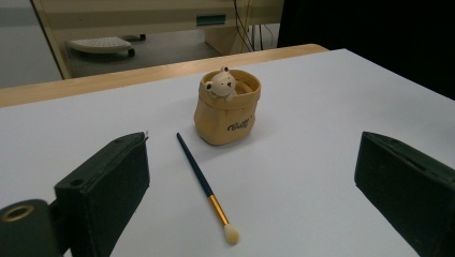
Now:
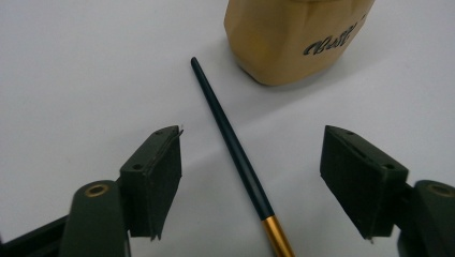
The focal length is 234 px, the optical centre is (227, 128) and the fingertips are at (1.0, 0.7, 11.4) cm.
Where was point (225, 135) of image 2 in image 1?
[192, 165]
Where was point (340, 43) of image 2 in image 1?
[244, 126]
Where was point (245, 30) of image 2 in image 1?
[202, 120]
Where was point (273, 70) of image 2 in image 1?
[214, 136]
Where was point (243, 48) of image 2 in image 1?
[201, 127]
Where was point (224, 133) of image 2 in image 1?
[192, 164]
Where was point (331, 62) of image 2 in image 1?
[243, 136]
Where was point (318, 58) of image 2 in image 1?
[234, 132]
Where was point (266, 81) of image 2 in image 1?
[212, 142]
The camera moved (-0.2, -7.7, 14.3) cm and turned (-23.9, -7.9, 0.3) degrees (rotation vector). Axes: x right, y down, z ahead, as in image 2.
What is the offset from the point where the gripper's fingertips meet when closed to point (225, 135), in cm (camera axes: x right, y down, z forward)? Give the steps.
Same point in image 1: (192, 165)
Lens distortion: small
With the camera's turn undone = (192, 165) rotated by (23.9, 7.9, -0.3) degrees = (225, 66)
Parallax in y = 66 - 135 = -69 px
Pixels from centre = 66 - 128 = -62 px
Depth = (focal length · move down - pixels from centre · move ahead) / parallax = (234 · (-7.7) - (-62) · 14.3) / (-69) = (-1801.8 - (-886.6)) / (-69) = -915.2 / (-69) = 13.3 cm
Right of the camera = (x - centre x) · depth / focal length = (225 - 227) · 13.3 / 234 = -0.1 cm
Down from the camera = (y - centre y) · depth / focal length = (135 - 128) · 13.3 / 234 = 0.4 cm
Offset = (right, down, depth) - fingertips = (-0.1, 0.4, 13.3) - (1.0, 0.7, 11.4) = (-1.1, -0.3, 1.9) cm
Is that point where the fingertips would close? no
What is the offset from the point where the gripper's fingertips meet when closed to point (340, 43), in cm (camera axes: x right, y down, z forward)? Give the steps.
Same point in image 1: (244, 126)
Lens distortion: small
With the camera's turn undone = (244, 126) rotated by (23.9, 7.9, -0.3) degrees = (281, 20)
Parallax in x = 281 - 340 = -59 px
Pixels from centre = 281 - 227 = 54 px
Depth = (focal length · move right - pixels from centre · move ahead) / parallax = (234 · (-0.2) - 54 · 14.3) / (-59) = (-46.8 - 772.2) / (-59) = -819 / (-59) = 13.9 cm
Right of the camera = (x - centre x) · depth / focal length = (340 - 227) · 13.9 / 234 = 6.7 cm
Down from the camera = (y - centre y) · depth / focal length = (43 - 128) · 13.9 / 234 = -5.0 cm
Offset = (right, down, depth) - fingertips = (6.7, -5.0, 13.9) - (1.0, 0.7, 11.4) = (5.7, -5.7, 2.5) cm
Is that point where the fingertips would close? no
